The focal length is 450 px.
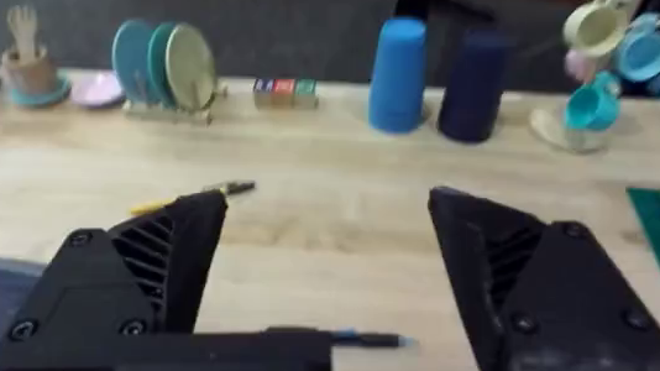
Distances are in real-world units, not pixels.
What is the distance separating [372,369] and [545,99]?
0.49 metres

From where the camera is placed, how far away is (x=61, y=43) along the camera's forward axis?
2506 mm

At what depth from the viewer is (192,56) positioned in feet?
1.97

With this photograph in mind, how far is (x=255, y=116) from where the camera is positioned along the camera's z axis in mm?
638

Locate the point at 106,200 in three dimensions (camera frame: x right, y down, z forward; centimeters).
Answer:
(-26.2, 1.8, 52.8)

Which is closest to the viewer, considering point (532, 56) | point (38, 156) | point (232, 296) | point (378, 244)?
point (232, 296)

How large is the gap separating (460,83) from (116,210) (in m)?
0.43

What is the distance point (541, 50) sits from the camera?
2.51m

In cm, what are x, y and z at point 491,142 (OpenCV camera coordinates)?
(21.5, -5.7, 60.5)

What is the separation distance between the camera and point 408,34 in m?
0.53

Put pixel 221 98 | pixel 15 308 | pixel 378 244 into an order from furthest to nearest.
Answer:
pixel 221 98 → pixel 378 244 → pixel 15 308

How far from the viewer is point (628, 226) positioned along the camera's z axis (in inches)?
20.03

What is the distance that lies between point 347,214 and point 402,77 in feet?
0.61

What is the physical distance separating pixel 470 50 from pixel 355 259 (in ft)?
0.89

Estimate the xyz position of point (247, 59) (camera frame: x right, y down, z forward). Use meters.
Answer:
(-0.439, -0.670, 2.381)

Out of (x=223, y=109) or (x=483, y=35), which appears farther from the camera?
(x=223, y=109)

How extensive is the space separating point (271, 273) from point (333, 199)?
0.388 feet

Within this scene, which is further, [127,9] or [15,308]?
[127,9]

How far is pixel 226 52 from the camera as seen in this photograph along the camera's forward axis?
2.43m

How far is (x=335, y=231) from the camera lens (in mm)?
499

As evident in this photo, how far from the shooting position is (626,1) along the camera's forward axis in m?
0.49

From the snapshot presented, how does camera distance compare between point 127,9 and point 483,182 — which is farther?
point 127,9

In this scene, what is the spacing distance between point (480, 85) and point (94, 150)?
0.50 metres
